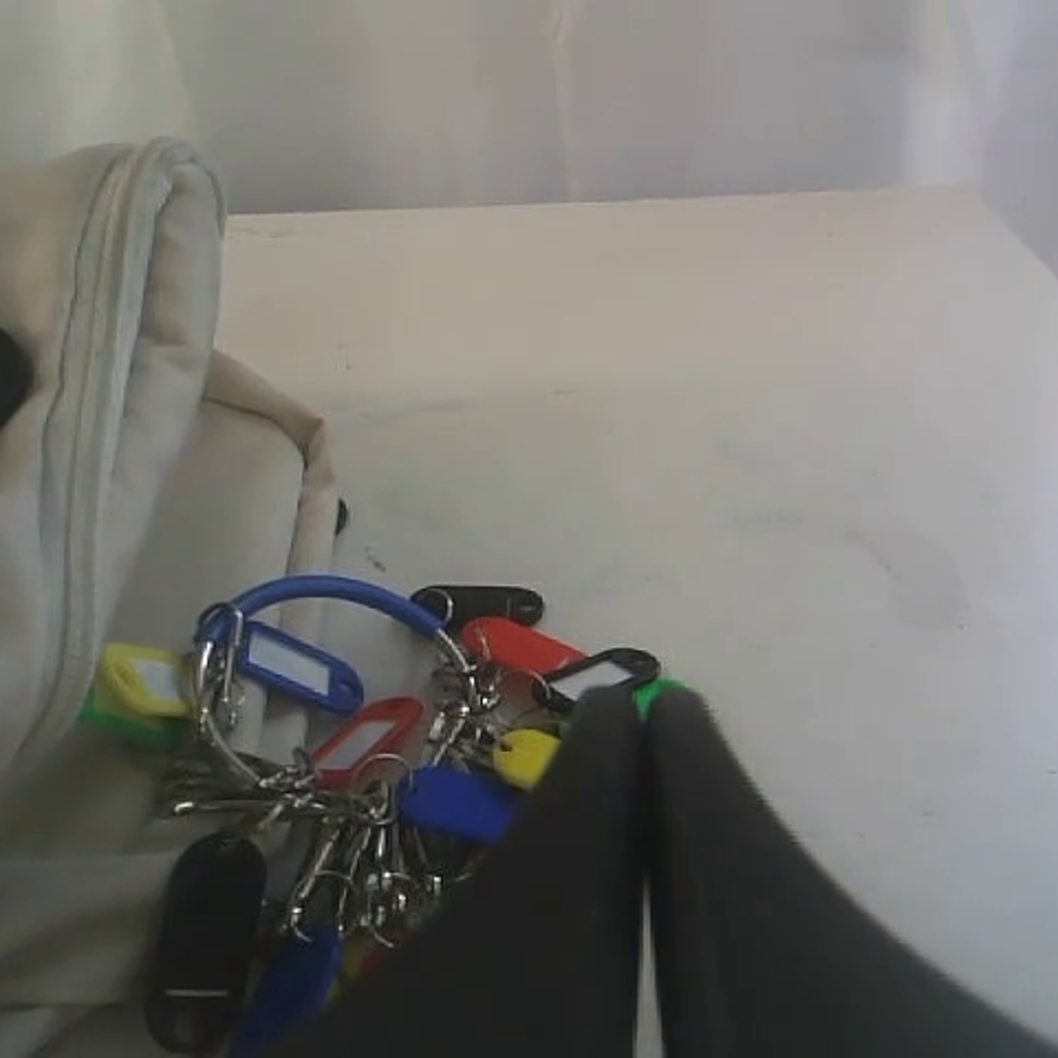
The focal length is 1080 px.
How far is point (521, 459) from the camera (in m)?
0.465
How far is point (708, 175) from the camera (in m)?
0.772
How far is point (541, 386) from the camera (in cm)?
51.4
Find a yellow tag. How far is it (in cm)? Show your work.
Location: (523, 754)
Opposite edges: (509, 783), (535, 729)
Size in the image = sqrt((535 - 509)**2 + (783 - 729)**2) = 60 px
Real size ~ 1.8 cm
Depth = focal length * real size / size in the image = 1080 * 1.8 / 60 = 32.4 cm
